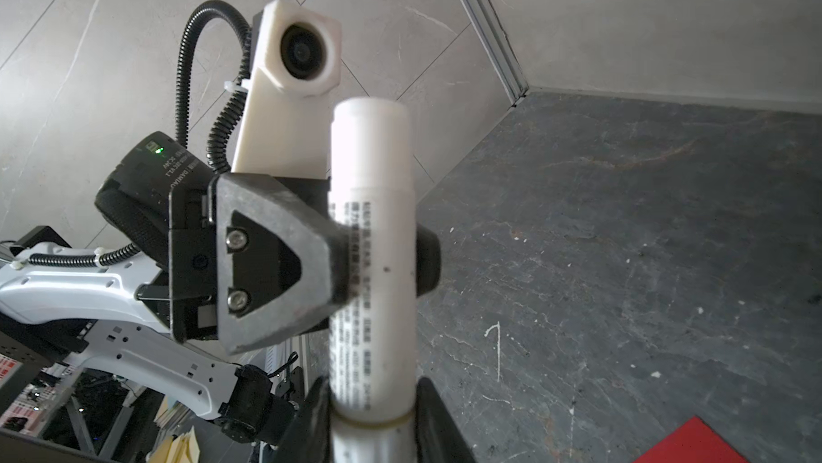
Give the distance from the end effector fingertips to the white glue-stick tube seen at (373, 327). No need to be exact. Around 3 centimeters.
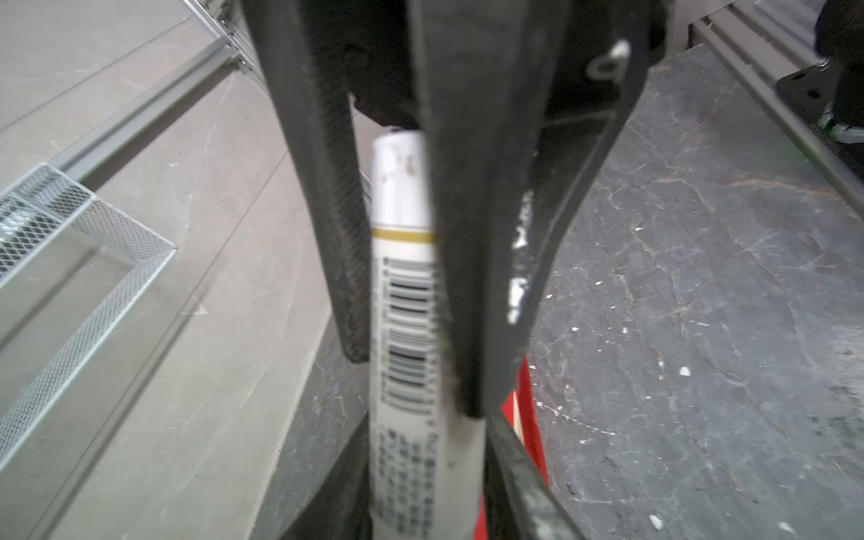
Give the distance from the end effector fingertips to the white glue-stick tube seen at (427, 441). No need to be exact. Around 4 centimeters.
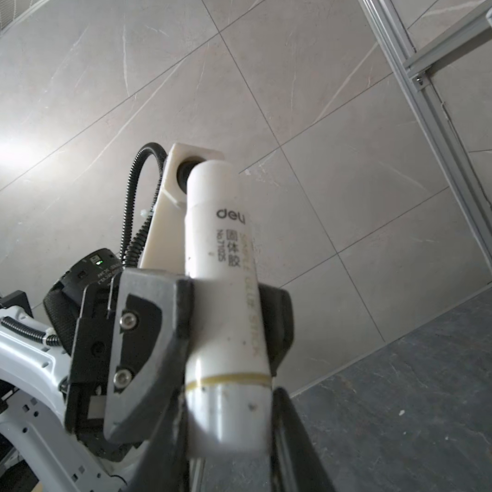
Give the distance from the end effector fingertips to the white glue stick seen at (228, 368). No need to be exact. Around 2 centimeters.
